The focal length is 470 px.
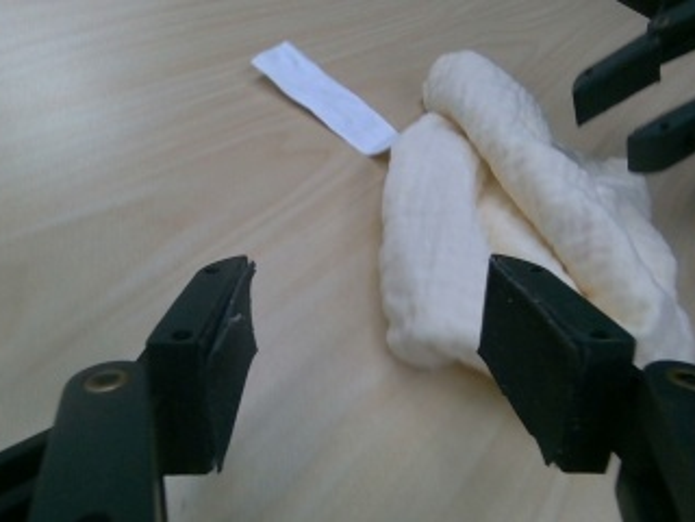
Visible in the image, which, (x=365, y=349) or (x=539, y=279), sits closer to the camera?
(x=539, y=279)

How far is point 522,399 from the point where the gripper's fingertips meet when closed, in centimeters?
4.3

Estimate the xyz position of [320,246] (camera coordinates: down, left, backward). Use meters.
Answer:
(-0.006, 0.011, -0.191)

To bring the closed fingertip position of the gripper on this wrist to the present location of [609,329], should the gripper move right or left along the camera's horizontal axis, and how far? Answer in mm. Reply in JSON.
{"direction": "right", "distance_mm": 36}

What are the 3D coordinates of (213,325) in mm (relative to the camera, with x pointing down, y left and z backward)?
(10, 22, -76)

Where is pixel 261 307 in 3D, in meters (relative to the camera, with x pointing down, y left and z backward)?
(0.017, 0.031, -0.168)

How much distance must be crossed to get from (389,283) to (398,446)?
0.187 feet

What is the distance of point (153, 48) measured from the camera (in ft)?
0.78

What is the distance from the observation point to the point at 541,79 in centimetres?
33.2

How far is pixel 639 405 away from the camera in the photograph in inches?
2.69

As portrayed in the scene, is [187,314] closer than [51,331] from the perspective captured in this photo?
Yes

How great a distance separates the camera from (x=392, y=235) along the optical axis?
0.19 m

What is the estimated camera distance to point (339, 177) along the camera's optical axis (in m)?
0.22

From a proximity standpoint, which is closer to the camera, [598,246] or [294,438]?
[294,438]

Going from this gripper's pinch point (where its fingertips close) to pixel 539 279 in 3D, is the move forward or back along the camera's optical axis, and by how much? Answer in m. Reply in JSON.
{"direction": "back", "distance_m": 0.022}

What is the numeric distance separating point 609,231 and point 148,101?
0.655 ft

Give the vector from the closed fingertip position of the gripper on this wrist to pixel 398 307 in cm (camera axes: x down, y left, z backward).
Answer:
(0.9, -1.4, -5.6)

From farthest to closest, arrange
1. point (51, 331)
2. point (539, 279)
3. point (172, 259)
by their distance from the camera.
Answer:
point (172, 259)
point (51, 331)
point (539, 279)

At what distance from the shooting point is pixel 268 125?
8.90 inches

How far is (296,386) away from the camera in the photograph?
0.507 feet

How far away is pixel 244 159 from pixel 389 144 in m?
0.08

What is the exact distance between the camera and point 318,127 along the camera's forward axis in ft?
0.77

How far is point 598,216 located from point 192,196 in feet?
0.50

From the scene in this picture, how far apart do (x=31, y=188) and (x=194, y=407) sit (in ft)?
0.47

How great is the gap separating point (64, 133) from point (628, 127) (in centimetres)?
33.5

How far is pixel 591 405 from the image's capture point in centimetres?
7.2

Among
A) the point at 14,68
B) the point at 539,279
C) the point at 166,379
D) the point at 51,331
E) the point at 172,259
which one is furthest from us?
the point at 14,68
